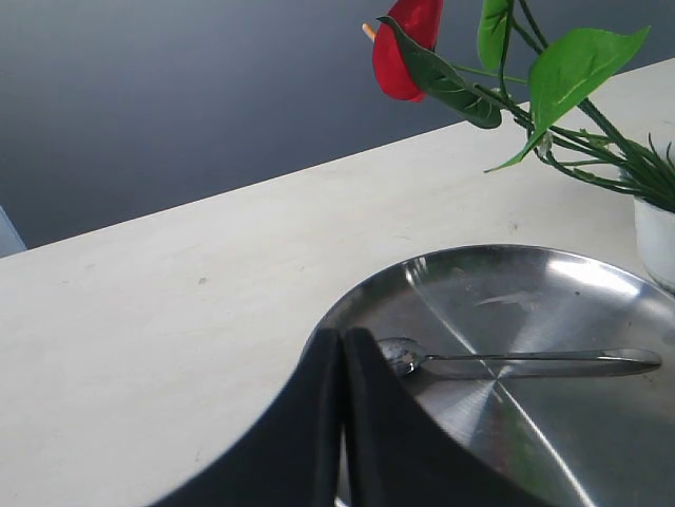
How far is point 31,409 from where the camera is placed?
0.416 meters

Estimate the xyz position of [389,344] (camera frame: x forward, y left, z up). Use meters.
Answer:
(0.371, -0.039, -0.082)

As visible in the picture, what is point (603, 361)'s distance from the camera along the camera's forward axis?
1.119ft

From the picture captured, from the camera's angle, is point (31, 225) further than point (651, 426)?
Yes

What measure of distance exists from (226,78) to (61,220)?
0.407 metres

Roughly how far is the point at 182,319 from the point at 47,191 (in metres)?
0.623

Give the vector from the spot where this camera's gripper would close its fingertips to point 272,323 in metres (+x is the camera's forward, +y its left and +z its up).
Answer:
(0.329, 0.056, -0.049)

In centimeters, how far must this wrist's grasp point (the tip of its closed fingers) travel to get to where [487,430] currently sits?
23.2

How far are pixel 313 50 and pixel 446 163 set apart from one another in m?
0.408

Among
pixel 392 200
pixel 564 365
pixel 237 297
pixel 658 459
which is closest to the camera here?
pixel 658 459

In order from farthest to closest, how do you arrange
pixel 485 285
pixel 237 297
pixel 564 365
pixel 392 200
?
pixel 392 200 → pixel 237 297 → pixel 485 285 → pixel 564 365

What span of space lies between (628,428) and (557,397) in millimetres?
41

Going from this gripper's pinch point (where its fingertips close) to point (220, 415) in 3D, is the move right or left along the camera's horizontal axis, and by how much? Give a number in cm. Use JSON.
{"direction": "left", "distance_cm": 8.4}

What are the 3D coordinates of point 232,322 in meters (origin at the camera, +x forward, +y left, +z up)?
(0.461, 0.091, -0.082)

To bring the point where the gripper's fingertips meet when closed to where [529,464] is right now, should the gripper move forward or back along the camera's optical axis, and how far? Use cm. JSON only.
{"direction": "forward", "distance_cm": 17.1}

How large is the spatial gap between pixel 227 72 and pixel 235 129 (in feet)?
0.336

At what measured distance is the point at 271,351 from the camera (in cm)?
42.0

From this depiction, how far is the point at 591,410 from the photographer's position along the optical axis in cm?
31.6

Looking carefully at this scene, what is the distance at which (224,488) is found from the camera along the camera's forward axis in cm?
6.1

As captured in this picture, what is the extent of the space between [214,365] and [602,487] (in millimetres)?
279

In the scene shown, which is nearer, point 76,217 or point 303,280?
point 303,280

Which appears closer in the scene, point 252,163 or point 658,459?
point 658,459

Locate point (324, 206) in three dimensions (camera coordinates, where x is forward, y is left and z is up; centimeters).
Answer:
(61.5, 1.3, 2.8)

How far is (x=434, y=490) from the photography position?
0.060 metres

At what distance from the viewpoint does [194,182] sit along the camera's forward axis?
99.9cm

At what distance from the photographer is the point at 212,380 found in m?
0.405

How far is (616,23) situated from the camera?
1021 mm
